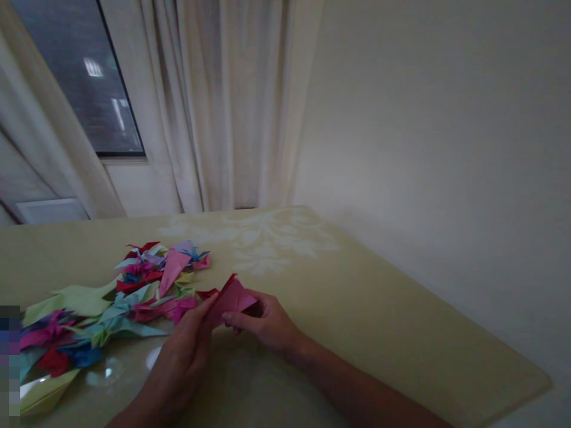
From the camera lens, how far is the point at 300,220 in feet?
2.513

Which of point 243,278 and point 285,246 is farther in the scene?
point 285,246

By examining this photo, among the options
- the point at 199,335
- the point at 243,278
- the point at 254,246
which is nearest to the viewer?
the point at 199,335

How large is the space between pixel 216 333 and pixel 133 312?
0.174 metres

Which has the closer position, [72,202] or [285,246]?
[285,246]

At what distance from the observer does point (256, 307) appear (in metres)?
0.308

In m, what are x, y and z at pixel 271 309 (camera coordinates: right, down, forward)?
(-0.023, 0.198, 0.298)

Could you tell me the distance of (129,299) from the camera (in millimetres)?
312

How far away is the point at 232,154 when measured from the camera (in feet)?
3.937

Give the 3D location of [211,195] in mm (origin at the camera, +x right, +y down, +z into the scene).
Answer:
(-553, -178, 1293)

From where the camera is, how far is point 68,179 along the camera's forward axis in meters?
0.828

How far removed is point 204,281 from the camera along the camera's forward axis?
1.398 ft

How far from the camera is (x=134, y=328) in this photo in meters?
0.297

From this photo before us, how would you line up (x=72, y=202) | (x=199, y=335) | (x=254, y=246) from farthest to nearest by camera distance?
(x=72, y=202), (x=254, y=246), (x=199, y=335)

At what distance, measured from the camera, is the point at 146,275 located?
1.296 ft

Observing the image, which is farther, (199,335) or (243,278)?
(243,278)

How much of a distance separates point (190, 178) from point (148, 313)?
3.378 ft

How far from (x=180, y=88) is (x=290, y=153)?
0.868m

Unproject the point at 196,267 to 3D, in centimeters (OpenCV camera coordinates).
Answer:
(-22.5, 18.0, 44.6)

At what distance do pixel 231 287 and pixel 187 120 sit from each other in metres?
1.132

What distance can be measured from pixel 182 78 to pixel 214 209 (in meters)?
1.010

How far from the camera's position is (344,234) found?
2.336 ft

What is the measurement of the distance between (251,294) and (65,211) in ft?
4.702
